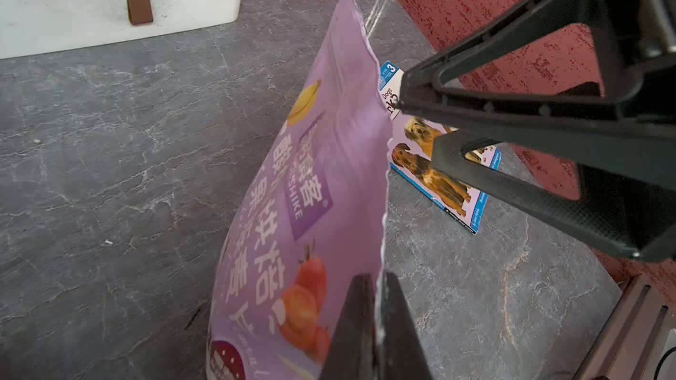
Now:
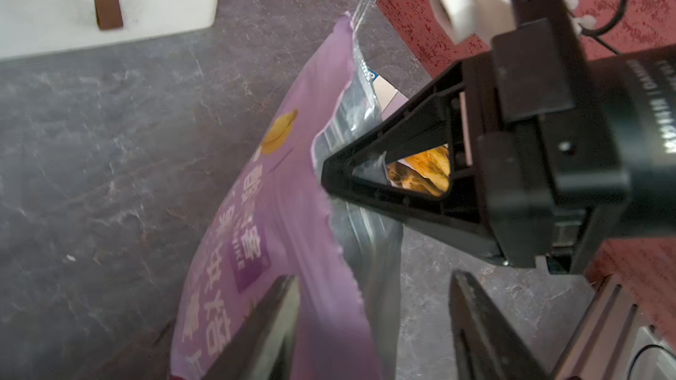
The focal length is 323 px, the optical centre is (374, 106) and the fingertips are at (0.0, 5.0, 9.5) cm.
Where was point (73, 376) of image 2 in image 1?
[113, 353]
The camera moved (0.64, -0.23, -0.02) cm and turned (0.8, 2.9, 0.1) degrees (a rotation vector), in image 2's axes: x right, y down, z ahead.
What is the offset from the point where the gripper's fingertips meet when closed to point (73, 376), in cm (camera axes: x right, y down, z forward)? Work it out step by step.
Match in image 1: (113, 353)
Lens distortion: small
Corrected for the turn = (113, 353) rotated by (-0.8, -2.9, -0.1) degrees = (82, 372)
Parallax in x = 82 − 73 = 9 px, too small to triangulate
Depth by eye ≈ 20.5 cm
Right of the camera ≈ -19.2 cm
Down from the camera ≈ 16.1 cm
From the fingertips = (right, down, depth) − fingertips = (-19.2, 16.1, 20.5) − (0.0, 5.0, 9.5) = (-19.2, 11.1, 11.0) cm
Between the fingers? no
